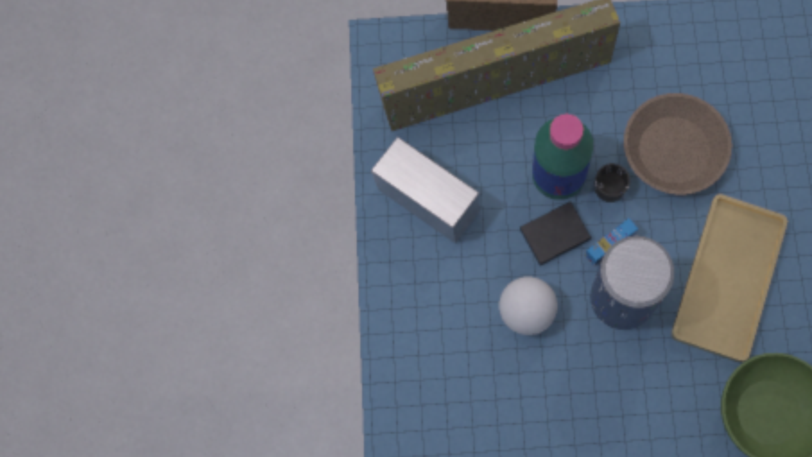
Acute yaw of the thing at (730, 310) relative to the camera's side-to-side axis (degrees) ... 69
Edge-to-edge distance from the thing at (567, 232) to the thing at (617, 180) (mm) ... 28
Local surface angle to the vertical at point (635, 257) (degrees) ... 90
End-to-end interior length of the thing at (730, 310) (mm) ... 151
